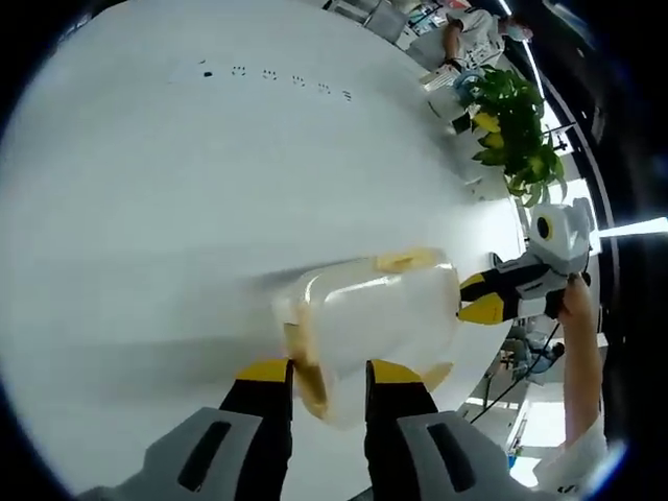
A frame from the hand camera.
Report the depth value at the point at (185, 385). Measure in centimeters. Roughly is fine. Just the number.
12
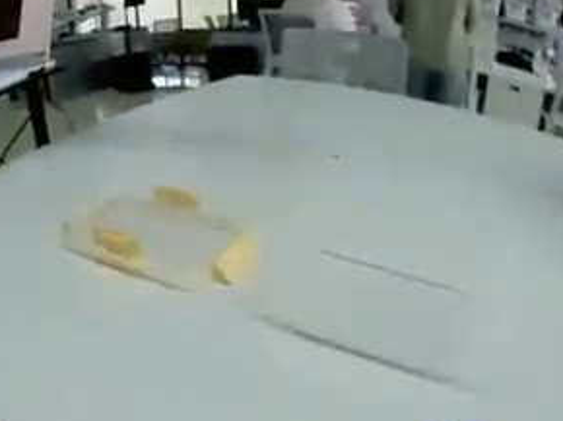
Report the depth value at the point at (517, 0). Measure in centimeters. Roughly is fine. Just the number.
489
